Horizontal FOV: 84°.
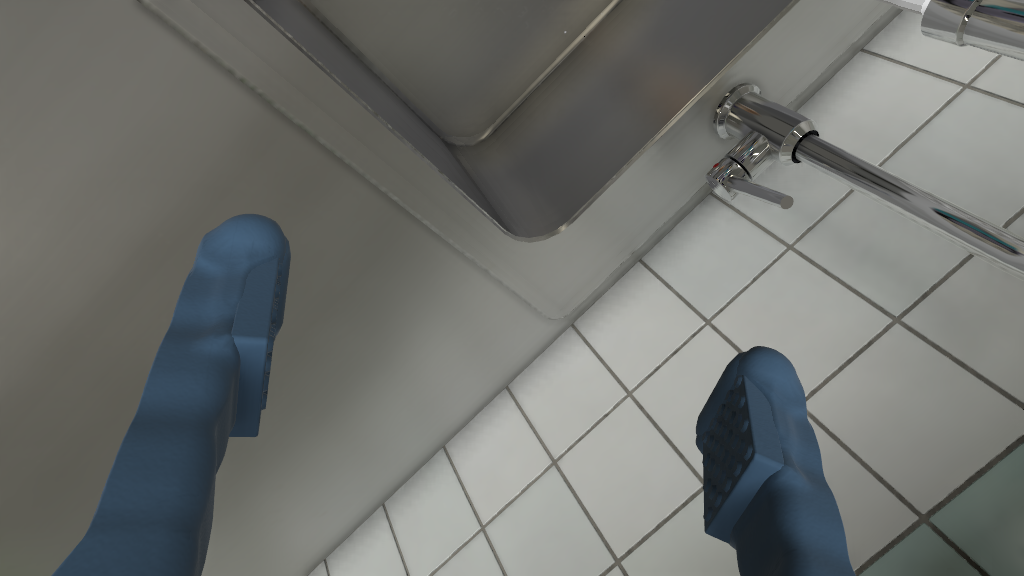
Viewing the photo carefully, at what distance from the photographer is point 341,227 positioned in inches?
16.83

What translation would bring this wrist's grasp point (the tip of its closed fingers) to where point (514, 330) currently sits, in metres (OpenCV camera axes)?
(0.003, 0.033, 0.452)

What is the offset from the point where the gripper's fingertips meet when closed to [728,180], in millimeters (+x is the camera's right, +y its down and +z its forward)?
(188, -104, 363)

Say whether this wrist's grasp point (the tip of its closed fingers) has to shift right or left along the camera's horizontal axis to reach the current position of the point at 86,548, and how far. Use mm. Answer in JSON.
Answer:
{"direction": "left", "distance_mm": 42}

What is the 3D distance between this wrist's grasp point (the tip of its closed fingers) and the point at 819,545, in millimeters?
73

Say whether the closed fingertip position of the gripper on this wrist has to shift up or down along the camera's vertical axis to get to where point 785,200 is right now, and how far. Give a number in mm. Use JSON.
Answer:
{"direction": "up", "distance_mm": 74}

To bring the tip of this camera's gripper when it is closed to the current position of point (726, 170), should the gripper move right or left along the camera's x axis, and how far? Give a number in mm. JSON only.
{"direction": "right", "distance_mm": 187}

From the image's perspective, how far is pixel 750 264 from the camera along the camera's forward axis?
539 millimetres

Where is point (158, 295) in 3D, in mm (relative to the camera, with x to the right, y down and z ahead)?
(-242, 5, 394)

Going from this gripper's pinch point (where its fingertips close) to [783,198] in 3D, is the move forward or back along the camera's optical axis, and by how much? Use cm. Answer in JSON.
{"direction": "forward", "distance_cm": 28.0}

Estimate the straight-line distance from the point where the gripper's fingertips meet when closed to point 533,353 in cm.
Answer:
49.4

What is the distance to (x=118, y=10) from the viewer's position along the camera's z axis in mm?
295

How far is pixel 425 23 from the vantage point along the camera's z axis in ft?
1.76

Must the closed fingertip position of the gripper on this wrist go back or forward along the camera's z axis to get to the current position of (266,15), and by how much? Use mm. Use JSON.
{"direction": "forward", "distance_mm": 191}

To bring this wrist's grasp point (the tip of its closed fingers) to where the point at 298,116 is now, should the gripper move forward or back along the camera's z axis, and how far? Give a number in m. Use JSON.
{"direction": "forward", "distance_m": 0.227}

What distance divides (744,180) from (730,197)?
0.03m

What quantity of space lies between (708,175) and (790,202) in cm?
10.4

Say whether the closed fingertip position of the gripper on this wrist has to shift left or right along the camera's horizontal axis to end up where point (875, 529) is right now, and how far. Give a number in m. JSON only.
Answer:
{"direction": "right", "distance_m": 0.255}

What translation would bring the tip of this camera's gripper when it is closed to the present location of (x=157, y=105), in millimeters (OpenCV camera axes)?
(-202, -115, 192)
